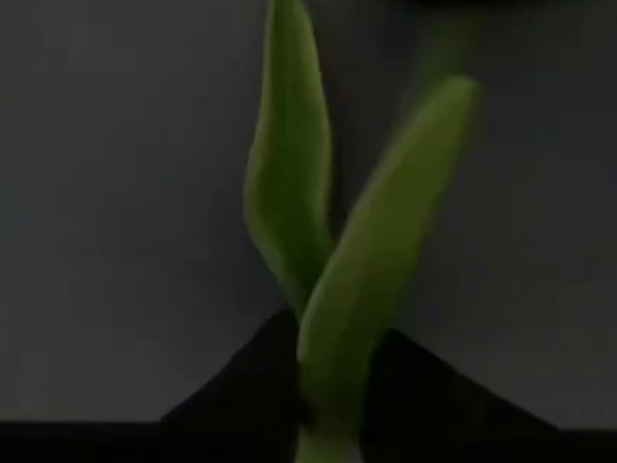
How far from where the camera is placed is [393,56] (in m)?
0.100

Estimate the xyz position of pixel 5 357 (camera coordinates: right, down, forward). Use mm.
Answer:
(-77, 32, 115)

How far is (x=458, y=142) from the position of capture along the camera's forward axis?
0.101 meters

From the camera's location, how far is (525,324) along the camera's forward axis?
0.376 ft

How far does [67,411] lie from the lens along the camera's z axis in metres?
0.118

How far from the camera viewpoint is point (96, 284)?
0.363ft

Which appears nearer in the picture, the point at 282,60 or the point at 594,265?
the point at 282,60

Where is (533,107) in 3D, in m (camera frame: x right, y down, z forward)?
(0.047, -0.026, 0.103)

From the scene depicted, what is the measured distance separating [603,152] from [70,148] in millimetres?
117

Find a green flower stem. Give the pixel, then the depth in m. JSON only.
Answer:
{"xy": [312, 270], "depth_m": 0.099}

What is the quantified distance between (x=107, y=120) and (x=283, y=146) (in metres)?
0.041

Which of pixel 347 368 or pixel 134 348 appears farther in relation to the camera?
pixel 134 348

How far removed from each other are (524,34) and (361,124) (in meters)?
0.038

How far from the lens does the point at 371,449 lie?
8.4 centimetres

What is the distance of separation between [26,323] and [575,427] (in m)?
0.139

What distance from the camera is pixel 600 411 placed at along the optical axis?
0.393 feet

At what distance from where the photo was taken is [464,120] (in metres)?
0.102
